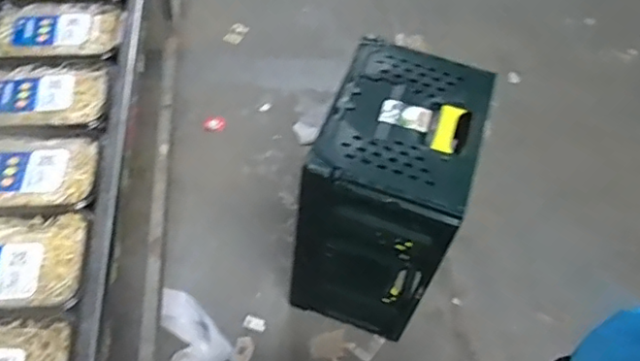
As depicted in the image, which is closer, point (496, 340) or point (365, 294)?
point (365, 294)

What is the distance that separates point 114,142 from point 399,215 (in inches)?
21.80

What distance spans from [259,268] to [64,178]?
1.013 metres

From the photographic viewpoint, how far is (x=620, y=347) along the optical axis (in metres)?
0.382

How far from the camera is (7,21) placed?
876 mm

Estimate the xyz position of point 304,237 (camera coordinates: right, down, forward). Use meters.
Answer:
(-0.036, 0.127, 1.305)

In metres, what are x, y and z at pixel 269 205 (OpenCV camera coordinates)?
(-0.169, 0.082, 1.931)

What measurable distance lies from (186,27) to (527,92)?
1.457 metres

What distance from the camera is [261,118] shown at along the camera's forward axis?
7.076 feet

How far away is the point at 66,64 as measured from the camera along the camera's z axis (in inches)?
32.36

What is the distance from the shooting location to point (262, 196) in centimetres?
192.1

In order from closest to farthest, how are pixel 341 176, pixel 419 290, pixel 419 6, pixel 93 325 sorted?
pixel 93 325 → pixel 341 176 → pixel 419 290 → pixel 419 6

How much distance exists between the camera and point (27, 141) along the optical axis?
74.3 centimetres

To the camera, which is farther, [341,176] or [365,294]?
[365,294]

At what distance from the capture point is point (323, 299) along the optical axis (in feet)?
5.033

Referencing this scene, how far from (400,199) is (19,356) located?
2.244 ft

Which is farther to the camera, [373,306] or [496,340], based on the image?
[496,340]

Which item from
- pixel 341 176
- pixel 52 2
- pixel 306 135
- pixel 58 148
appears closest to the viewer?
pixel 58 148

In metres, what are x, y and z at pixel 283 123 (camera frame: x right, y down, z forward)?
(-0.132, -0.206, 2.109)

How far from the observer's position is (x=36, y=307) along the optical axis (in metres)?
0.605

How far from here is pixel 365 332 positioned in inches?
62.91

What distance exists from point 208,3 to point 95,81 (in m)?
1.743

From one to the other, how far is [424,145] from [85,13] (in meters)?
0.650
